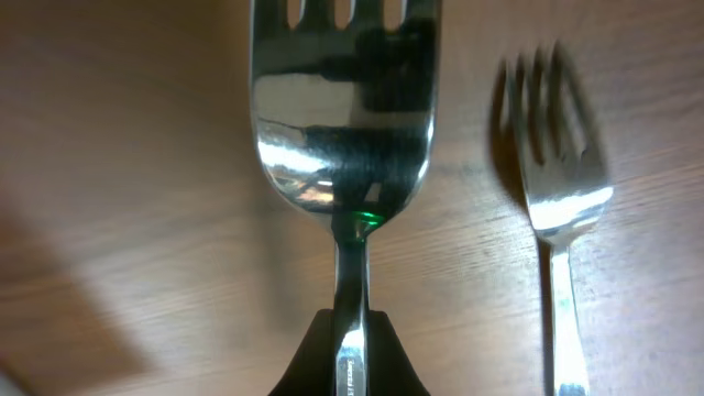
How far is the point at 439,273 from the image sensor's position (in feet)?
0.500

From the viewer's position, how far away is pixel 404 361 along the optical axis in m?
0.065

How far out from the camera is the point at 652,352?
169 mm

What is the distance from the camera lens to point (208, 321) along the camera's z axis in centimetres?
17.0

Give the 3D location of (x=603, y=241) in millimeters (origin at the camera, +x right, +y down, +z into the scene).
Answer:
(103, 18, 143)

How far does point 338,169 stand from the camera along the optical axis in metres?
0.083

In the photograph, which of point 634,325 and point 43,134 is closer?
point 43,134

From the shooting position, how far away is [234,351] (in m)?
0.178

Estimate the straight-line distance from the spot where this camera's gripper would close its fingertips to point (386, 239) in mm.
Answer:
56

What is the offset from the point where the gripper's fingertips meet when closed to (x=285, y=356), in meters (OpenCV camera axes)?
(-0.032, 0.046, 0.084)

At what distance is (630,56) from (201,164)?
0.150 meters

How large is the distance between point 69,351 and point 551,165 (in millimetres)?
241

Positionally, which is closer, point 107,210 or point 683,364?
point 107,210

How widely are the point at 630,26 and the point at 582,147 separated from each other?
1.50 inches

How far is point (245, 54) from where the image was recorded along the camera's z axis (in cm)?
11.6

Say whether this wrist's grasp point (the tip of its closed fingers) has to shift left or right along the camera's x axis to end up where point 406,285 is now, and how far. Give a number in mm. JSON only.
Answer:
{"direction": "right", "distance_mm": 25}

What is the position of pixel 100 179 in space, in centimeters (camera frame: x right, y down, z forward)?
(-9.7, -0.7, 13.9)

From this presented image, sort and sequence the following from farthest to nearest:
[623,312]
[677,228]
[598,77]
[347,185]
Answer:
[623,312] → [677,228] → [598,77] → [347,185]

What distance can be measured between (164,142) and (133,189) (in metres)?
0.026

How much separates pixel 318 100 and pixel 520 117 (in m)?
0.077

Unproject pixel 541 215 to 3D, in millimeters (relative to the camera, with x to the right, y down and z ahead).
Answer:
(67, 6, 123)

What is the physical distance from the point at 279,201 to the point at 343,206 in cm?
6.1

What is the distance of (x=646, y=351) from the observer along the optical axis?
0.554 feet

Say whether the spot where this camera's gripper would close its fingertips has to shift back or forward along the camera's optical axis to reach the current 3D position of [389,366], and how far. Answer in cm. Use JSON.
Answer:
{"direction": "back", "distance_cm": 3.1}

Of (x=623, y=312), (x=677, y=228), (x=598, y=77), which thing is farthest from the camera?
(x=623, y=312)

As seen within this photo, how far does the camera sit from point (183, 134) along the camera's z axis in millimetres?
129

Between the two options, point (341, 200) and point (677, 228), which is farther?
point (677, 228)
